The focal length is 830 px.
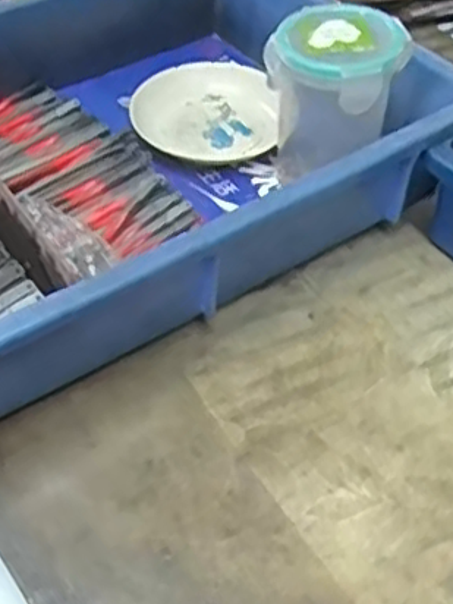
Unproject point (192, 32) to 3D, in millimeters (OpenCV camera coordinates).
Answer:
(-28, -215, 693)

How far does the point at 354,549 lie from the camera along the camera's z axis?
0.40 meters

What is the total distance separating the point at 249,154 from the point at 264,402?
21.4cm

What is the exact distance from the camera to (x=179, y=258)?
429 millimetres

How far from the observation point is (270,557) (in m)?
0.40

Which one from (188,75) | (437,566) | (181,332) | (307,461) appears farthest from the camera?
(188,75)

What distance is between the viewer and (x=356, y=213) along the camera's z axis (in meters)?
0.53

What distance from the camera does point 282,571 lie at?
0.39 metres

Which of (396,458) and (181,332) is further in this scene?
(181,332)

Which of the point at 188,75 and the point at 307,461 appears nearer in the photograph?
the point at 307,461

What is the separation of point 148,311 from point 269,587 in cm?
15.8

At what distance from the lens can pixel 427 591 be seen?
1.275ft

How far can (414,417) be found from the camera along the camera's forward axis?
46.2 cm

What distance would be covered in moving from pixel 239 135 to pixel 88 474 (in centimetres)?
30.0

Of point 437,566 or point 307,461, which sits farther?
point 307,461

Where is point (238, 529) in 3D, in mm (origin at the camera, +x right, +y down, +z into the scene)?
(6, 115, 408)

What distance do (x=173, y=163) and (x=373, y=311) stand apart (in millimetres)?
178

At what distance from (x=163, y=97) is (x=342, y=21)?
0.550 ft

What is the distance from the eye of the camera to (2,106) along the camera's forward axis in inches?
23.85

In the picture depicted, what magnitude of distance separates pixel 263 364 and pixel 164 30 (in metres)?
0.33

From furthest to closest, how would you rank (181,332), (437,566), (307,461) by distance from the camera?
(181,332) → (307,461) → (437,566)

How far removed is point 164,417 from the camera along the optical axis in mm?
451

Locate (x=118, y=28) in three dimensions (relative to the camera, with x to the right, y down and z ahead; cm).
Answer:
(-8.5, -21.0, 66.2)
